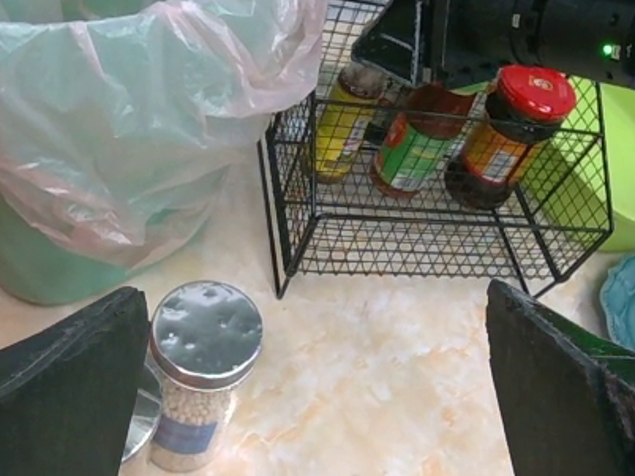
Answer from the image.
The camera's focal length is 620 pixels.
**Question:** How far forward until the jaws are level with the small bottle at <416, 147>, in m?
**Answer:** Roughly 0.298m

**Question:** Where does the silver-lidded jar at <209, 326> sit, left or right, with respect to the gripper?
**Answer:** Left

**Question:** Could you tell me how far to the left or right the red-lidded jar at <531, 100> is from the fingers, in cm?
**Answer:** Right: 17.0cm

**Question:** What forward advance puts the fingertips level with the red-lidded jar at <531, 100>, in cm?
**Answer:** Roughly 30.5cm

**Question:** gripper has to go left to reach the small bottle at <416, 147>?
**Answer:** No

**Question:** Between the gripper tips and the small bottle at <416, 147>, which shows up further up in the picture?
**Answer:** The small bottle at <416, 147>

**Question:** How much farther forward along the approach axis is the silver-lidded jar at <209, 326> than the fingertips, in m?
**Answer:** Roughly 0.080m

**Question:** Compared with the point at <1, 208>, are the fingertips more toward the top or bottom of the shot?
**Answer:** Bottom

